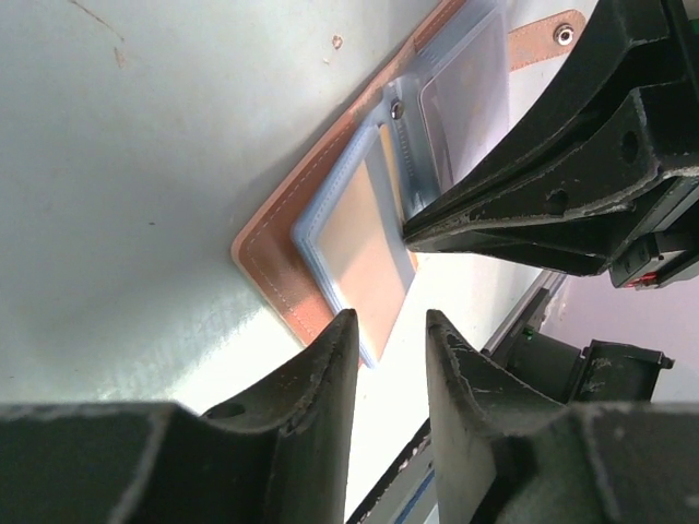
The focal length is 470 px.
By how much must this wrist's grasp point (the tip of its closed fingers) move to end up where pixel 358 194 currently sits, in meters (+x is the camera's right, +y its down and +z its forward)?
(-0.010, -0.041, 0.012)

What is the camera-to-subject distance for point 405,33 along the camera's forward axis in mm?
165

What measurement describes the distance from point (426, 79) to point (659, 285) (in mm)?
113

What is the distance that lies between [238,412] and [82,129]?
0.201ft

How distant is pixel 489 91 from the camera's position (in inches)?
7.90

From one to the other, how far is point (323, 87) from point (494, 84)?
0.10 metres

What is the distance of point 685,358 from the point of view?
0.65 metres

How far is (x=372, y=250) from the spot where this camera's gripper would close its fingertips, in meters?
0.04

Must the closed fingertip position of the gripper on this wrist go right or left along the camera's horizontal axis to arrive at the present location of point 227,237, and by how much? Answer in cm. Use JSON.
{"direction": "left", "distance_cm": 4.6}

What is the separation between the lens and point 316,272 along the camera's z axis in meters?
0.15

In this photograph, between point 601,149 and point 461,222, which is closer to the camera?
point 601,149

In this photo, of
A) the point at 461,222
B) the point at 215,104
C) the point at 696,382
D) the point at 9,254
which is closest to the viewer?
the point at 9,254

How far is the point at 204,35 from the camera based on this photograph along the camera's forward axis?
0.11 metres

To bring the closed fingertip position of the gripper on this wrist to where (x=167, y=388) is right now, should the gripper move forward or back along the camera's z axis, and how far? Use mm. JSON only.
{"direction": "back", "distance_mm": 19}

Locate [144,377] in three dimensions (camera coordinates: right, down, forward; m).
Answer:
(-0.051, 0.029, 0.123)

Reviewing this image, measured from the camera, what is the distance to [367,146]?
15.7cm

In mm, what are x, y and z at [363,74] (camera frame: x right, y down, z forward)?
(5, -61, 153)

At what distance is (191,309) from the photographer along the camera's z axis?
0.419 ft

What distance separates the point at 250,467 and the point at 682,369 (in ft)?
1.43

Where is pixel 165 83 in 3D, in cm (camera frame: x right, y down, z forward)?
(-3.9, -3.8, 10.3)

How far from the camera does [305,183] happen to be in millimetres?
145

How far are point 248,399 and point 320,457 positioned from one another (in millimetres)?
16

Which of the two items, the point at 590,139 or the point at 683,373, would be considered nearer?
the point at 590,139

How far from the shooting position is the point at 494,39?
0.19 m

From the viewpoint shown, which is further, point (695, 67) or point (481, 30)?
point (481, 30)

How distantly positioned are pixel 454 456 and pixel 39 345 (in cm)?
8.4

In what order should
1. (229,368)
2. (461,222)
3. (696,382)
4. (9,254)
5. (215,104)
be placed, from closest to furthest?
1. (9,254)
2. (215,104)
3. (229,368)
4. (461,222)
5. (696,382)
